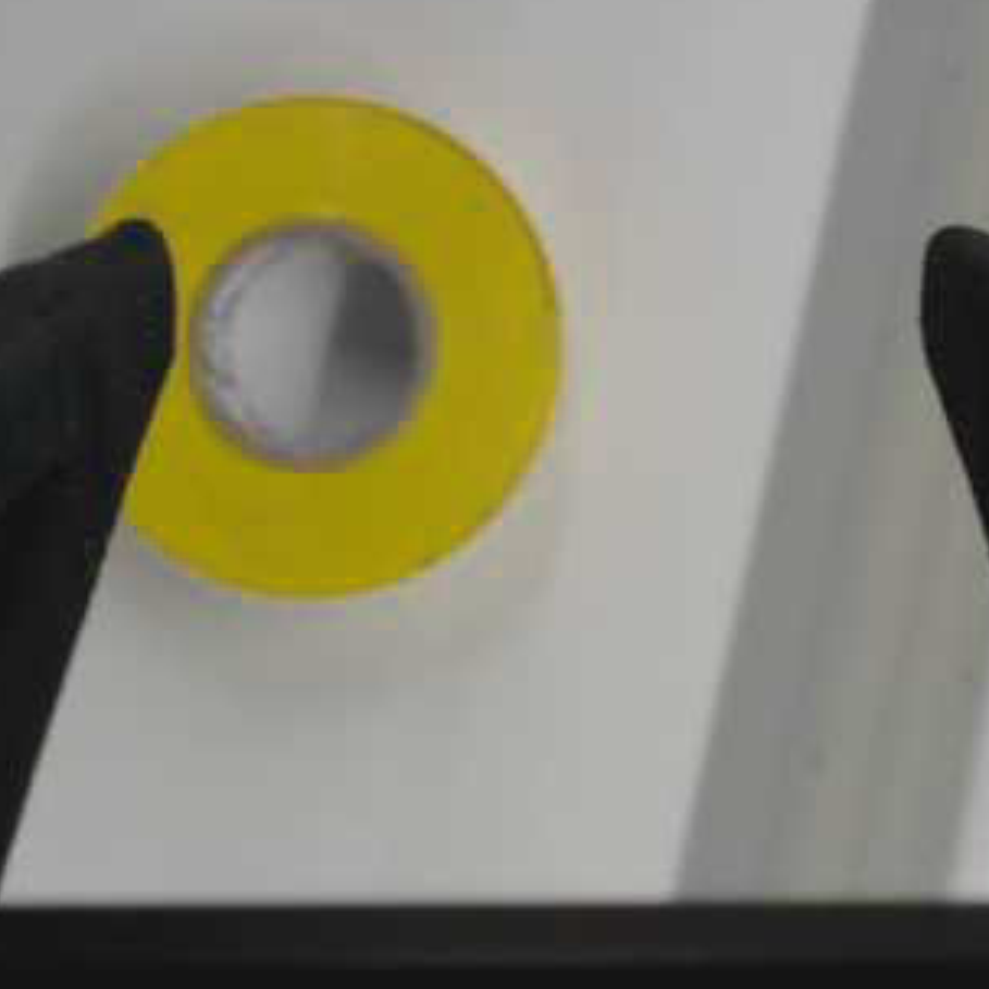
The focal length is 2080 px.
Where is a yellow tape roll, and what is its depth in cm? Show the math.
Position in the image: (269, 523)
Opposite edges: (311, 100), (361, 587)
Apparent size = √((361 − 311)² + (587 − 100)²) = 490 px
Physical size ≈ 7.2 cm
Depth = focal length × physical size ÷ apparent size = 2080 × 7.2 ÷ 490 = 30.6 cm
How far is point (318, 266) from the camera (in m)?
0.326
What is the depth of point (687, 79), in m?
0.331
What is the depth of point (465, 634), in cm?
32.4
